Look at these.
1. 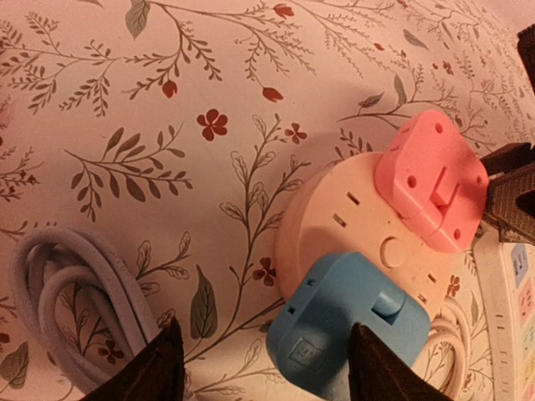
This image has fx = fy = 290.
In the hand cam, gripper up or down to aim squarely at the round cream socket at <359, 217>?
up
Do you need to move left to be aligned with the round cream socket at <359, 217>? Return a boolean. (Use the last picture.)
False
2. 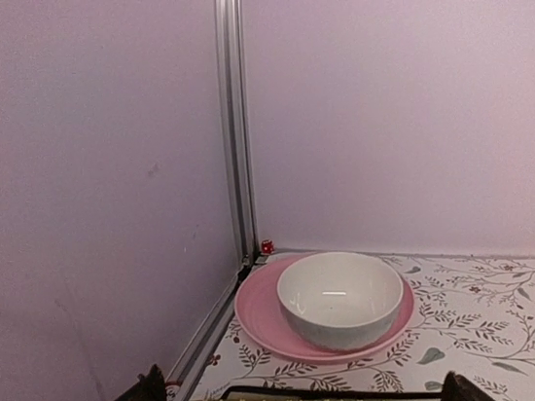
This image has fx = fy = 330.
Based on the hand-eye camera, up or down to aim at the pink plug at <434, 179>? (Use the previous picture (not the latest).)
up
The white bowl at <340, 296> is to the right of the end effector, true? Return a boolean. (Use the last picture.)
True
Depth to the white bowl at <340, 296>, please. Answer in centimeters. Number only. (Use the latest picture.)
33.6
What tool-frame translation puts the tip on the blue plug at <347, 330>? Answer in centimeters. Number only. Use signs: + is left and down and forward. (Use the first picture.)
(-3.0, -0.2, 0.2)
